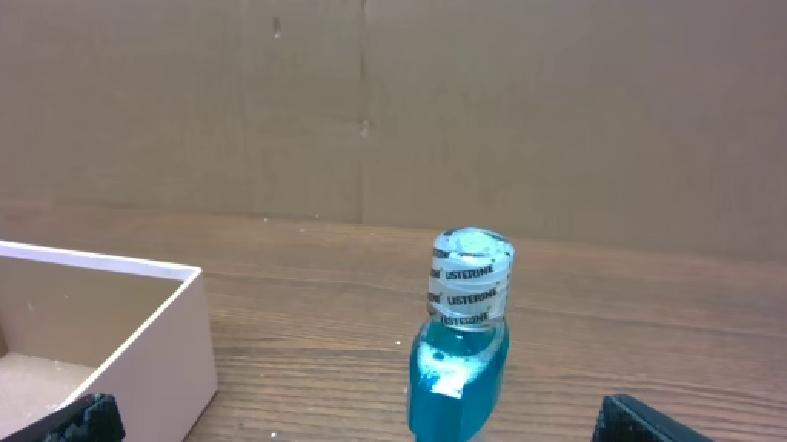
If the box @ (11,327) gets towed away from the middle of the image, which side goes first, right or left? Left.
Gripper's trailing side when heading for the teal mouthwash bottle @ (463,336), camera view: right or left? Left.
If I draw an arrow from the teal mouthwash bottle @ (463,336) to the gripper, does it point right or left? Left.
